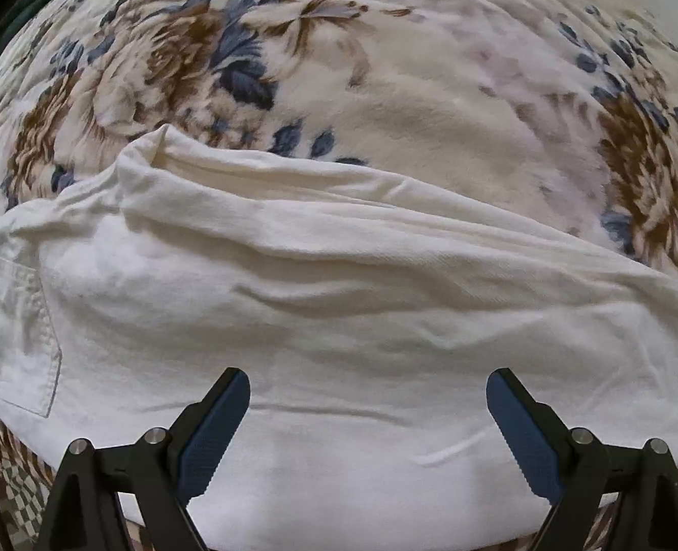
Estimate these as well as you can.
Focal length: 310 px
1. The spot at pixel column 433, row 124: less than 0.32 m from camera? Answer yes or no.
yes
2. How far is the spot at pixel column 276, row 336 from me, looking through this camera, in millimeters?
Roughly 154 mm.
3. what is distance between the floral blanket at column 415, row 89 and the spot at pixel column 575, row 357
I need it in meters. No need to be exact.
Looks like 0.19 m.
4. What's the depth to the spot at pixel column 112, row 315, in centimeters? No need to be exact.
Maybe 16 cm.
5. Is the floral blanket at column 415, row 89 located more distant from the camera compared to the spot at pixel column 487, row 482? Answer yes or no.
yes
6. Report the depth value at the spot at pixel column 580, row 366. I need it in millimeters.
139 mm or so.
